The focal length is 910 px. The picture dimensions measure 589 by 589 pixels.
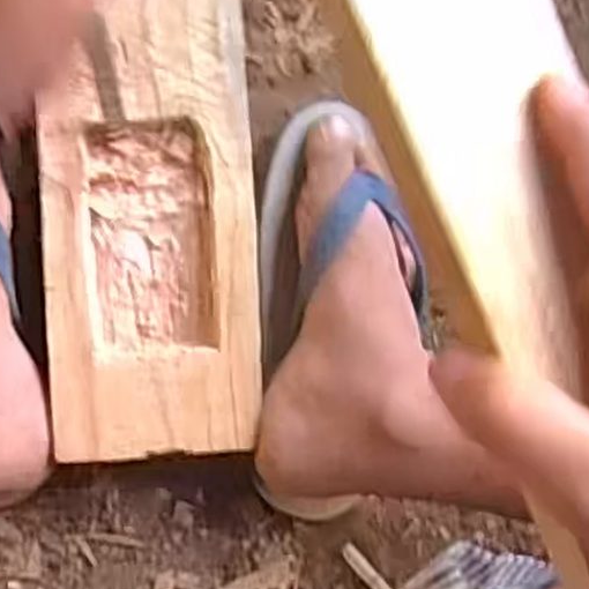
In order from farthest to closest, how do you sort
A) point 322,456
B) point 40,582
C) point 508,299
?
point 40,582, point 322,456, point 508,299

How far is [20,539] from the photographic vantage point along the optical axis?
1.773 ft

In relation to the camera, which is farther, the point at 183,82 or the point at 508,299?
the point at 183,82

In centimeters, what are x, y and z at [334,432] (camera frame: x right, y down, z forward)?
(2.1, 7.3, 47.9)

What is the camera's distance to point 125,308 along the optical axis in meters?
0.52

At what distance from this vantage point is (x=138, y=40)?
0.50 metres

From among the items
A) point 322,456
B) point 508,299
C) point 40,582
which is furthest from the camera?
point 40,582

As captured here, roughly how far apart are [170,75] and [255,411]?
7.61 inches

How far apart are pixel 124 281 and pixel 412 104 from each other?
0.31 m

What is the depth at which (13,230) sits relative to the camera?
19.37 inches

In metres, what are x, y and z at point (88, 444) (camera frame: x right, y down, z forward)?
(-0.112, 0.082, 0.491)

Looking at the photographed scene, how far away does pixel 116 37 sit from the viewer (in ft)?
1.64

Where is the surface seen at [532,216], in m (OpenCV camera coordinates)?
(0.066, -0.022, 0.254)

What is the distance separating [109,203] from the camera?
0.51 meters

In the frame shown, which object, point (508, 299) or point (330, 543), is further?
point (330, 543)

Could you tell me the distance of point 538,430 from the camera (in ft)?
0.75

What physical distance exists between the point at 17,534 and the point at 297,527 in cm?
16.9

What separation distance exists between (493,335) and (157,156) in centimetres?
31.2

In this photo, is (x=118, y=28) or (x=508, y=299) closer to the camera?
(x=508, y=299)

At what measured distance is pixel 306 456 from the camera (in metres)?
0.48

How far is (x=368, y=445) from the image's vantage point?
470mm

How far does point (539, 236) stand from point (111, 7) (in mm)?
329

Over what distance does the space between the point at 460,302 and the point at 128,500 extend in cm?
35.2
